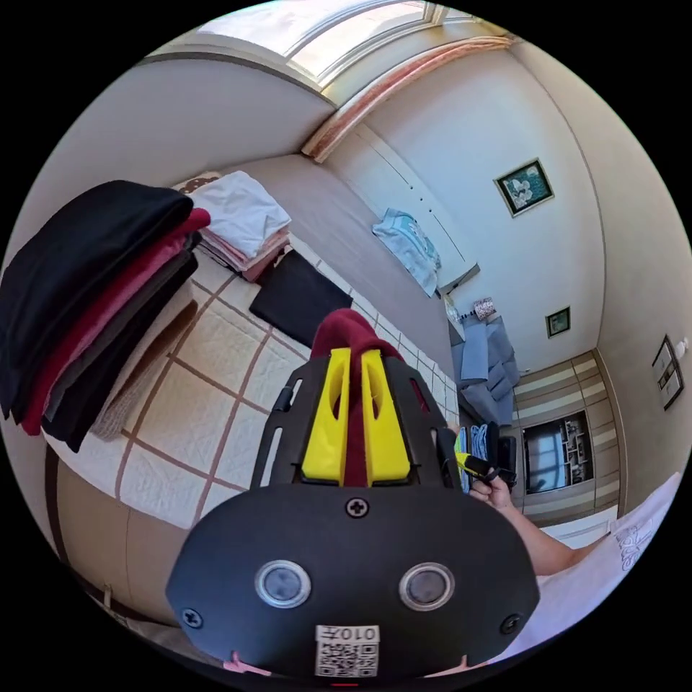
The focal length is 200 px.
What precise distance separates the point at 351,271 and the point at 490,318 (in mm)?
2996

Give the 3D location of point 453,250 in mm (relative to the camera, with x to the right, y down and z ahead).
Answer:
(1415, -1373, 2320)

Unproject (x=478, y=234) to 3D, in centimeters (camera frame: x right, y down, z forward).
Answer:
(171.7, -156.0, 209.3)

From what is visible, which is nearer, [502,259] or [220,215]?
[220,215]

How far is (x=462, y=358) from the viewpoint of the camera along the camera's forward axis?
2.834 metres

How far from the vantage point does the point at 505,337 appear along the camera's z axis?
308.3cm

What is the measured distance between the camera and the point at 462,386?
275.6 cm

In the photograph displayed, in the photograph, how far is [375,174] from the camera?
5.810 ft

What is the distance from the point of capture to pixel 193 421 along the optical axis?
44.3cm

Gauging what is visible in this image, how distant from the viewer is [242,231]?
0.569m

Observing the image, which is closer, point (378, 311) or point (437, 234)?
point (378, 311)

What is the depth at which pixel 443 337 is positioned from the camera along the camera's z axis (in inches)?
80.25

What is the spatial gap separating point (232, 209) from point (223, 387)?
0.625 metres

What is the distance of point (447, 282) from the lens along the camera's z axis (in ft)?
8.761

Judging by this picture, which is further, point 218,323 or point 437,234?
point 437,234

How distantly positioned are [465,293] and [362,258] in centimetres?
223.9

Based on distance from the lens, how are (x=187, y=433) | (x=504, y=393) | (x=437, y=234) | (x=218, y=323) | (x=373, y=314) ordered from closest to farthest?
(x=187, y=433) → (x=218, y=323) → (x=373, y=314) → (x=437, y=234) → (x=504, y=393)

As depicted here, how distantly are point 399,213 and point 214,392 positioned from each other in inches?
99.24

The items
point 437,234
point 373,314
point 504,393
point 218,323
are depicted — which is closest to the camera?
point 218,323

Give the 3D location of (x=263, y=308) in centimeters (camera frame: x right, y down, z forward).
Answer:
(-31.9, -16.3, 70.2)

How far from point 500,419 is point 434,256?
12.811 ft

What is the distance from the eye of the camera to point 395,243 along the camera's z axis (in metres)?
1.883

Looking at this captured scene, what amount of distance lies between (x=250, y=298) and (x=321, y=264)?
490mm
